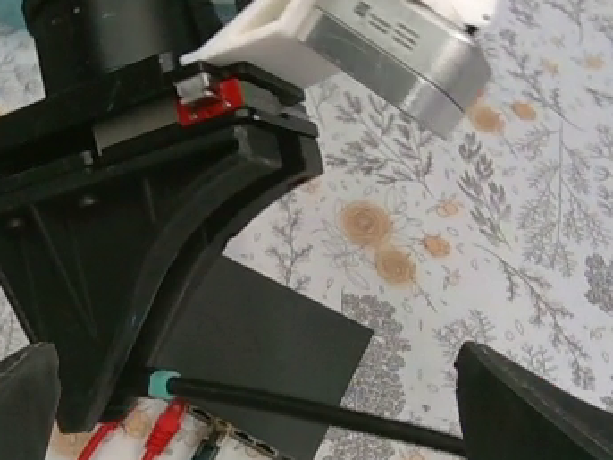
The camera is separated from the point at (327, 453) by 431 mm.
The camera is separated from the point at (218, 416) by 408 mm.
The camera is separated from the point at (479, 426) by 133 mm.
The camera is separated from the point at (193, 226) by 210 mm.
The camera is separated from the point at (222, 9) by 237 mm.
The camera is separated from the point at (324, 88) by 601 mm.
